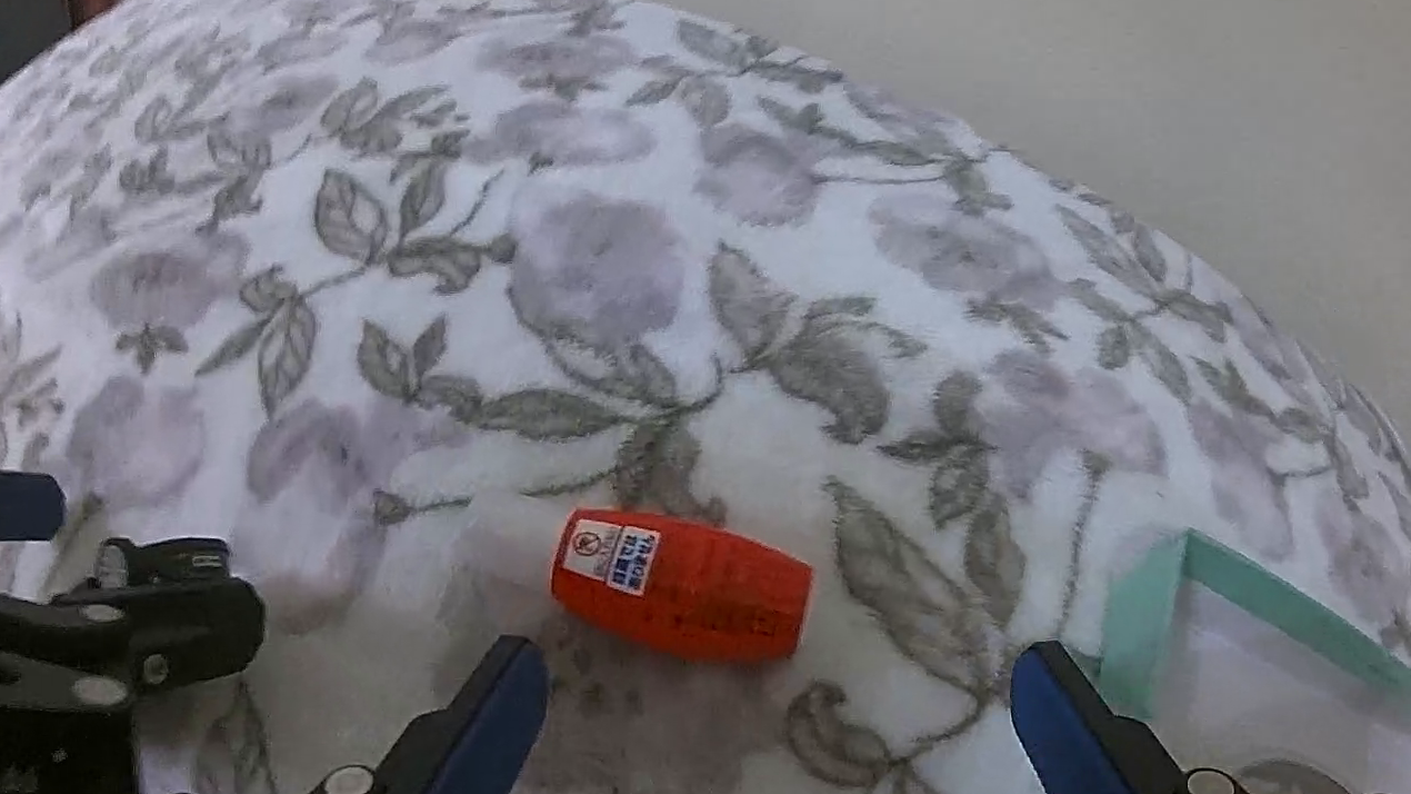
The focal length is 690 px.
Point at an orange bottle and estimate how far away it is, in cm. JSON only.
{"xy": [683, 588], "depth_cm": 13.2}
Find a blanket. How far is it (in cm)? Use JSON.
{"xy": [538, 296], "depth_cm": 18.8}
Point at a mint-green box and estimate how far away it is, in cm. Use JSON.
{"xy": [1316, 673], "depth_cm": 15.8}
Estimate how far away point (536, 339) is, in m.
0.18
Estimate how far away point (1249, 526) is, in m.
0.19
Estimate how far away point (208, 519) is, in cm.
13.0
